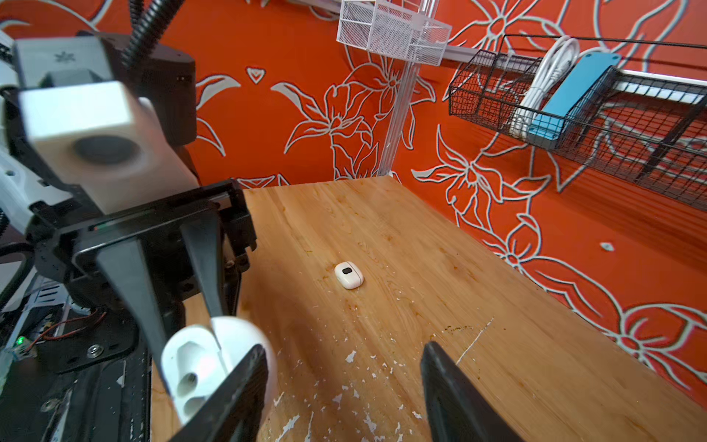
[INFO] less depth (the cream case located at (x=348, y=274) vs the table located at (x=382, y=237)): The cream case.
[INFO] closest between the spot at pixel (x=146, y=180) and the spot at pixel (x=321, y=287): The spot at pixel (x=146, y=180).
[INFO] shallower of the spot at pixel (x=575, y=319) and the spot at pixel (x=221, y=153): The spot at pixel (x=575, y=319).
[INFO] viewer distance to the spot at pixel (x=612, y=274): 487 mm.
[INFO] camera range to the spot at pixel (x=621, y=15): 429 mm.
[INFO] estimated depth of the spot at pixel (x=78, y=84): 90 mm.
